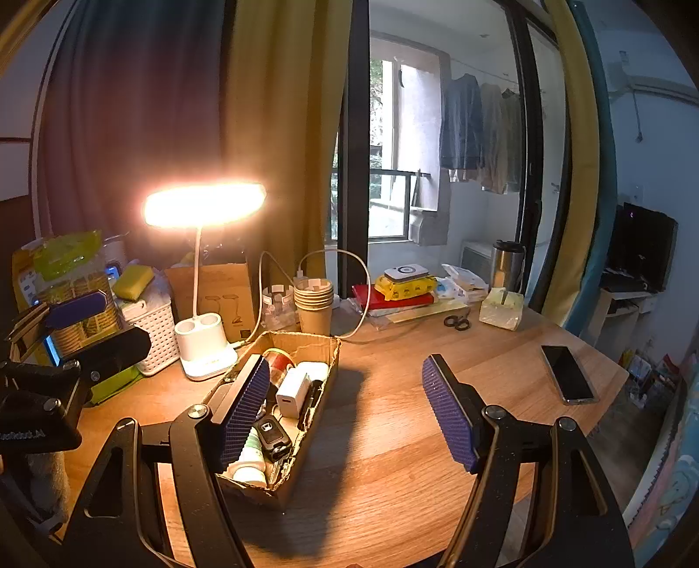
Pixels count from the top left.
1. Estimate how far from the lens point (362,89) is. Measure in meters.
0.583
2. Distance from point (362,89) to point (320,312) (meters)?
0.589
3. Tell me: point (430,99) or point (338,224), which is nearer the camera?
point (338,224)
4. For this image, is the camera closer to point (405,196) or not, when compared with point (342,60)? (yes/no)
no
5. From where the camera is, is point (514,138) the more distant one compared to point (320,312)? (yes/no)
yes
